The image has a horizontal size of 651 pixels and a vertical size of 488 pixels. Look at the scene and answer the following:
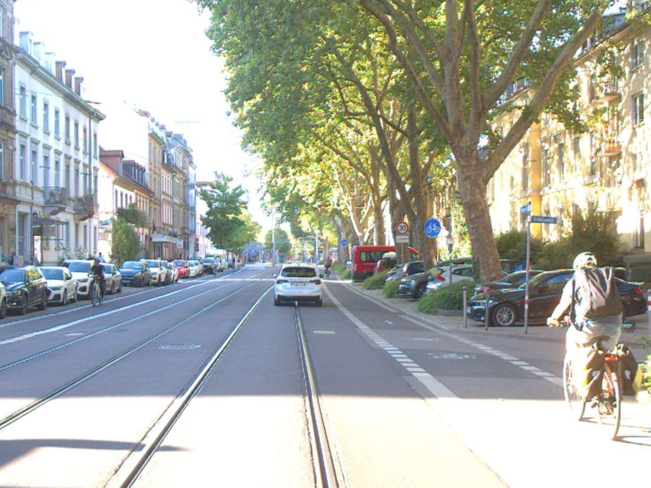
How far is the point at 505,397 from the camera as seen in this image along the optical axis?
1140 cm

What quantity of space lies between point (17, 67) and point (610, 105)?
32.2 meters

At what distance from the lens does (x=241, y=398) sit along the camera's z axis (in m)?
11.0

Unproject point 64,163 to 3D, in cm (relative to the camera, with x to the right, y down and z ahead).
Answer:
(-1758, -517, 6526)

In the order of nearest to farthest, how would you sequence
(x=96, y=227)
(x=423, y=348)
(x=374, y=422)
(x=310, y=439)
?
(x=310, y=439) < (x=374, y=422) < (x=423, y=348) < (x=96, y=227)

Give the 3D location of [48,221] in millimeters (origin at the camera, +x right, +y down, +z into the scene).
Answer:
(-16010, -1255, 56036)

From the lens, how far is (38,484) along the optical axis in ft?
22.1

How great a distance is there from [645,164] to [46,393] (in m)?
40.6

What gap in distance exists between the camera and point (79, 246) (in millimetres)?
69980

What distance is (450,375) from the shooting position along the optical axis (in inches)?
537

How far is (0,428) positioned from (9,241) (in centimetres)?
4417

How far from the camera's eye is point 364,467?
725cm

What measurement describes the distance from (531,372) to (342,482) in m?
7.93

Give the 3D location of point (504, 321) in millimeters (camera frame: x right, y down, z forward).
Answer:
(4658, 1932, 25536)

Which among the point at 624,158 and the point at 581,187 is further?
the point at 581,187

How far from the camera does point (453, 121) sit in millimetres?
32106

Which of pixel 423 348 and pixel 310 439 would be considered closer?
pixel 310 439

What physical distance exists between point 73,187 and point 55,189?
5.66m

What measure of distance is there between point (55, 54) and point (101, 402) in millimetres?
56629

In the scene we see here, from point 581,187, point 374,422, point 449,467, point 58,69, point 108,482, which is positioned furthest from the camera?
point 58,69

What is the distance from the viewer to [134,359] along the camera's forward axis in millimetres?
15690

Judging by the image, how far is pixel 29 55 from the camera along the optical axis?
189 ft

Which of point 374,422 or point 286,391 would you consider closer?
point 374,422
